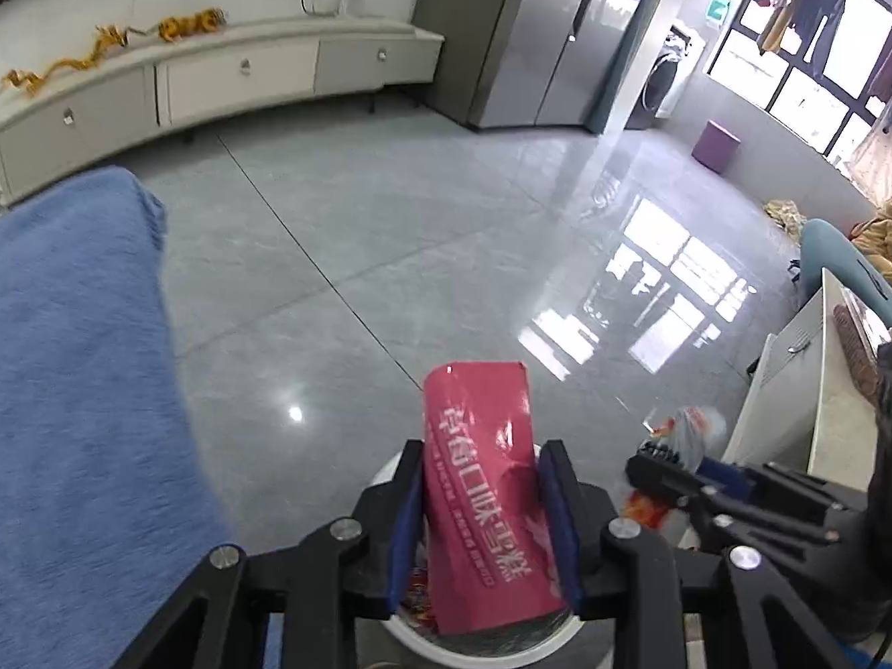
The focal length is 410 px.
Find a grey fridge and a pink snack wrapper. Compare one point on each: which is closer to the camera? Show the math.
Grey fridge: at (538, 6), depth ≈ 120.7 cm
Pink snack wrapper: at (484, 495), depth ≈ 9.6 cm
Comparison: 9.6 < 120.7
Closer to the camera: pink snack wrapper
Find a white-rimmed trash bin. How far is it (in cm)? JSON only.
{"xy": [491, 653], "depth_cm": 29.5}
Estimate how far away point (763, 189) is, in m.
2.62
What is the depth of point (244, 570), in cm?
6.5
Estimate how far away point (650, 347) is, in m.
1.03
